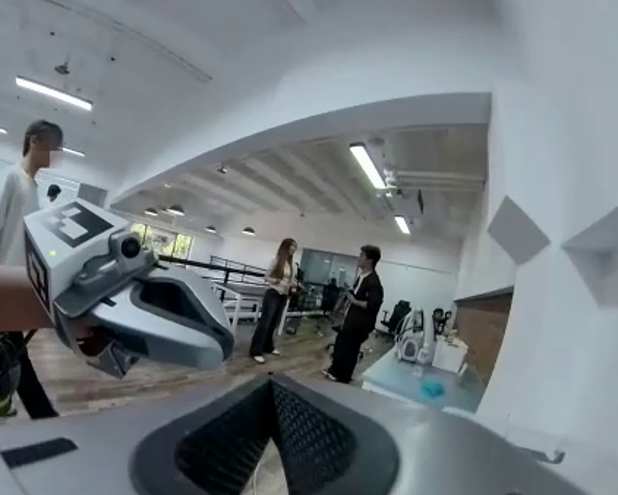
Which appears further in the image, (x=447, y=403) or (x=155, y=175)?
(x=155, y=175)

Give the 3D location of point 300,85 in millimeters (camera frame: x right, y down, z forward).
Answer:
(-18, -1037, 1272)

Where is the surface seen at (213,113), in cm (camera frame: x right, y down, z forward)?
(-88.2, -133.6, 187.0)

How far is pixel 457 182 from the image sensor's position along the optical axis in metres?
2.474

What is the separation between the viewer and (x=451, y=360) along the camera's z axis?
4.682 ft

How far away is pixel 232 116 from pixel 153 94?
78.81 inches

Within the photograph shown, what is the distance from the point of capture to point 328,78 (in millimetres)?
1157

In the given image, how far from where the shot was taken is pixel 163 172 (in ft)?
7.838

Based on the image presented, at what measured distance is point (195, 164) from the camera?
2.072 m

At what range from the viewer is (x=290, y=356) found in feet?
9.182

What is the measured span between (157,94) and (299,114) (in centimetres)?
271.9

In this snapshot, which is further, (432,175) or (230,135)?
(432,175)

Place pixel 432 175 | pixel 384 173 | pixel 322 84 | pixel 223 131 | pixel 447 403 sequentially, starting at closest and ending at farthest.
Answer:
pixel 447 403 → pixel 322 84 → pixel 223 131 → pixel 432 175 → pixel 384 173

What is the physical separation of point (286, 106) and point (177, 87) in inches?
85.65

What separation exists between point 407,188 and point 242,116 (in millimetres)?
2387

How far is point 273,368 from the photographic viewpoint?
7.559 ft

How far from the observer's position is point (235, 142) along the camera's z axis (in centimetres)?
157.5

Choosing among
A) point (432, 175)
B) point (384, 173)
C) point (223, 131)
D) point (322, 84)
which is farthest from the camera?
point (384, 173)

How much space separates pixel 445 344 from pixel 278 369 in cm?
175.8

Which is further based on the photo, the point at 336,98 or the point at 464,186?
the point at 464,186

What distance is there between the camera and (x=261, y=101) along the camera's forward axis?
1.469 meters

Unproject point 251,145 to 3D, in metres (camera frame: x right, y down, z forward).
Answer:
(-0.423, -0.793, 1.597)

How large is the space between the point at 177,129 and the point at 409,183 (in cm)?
308.0
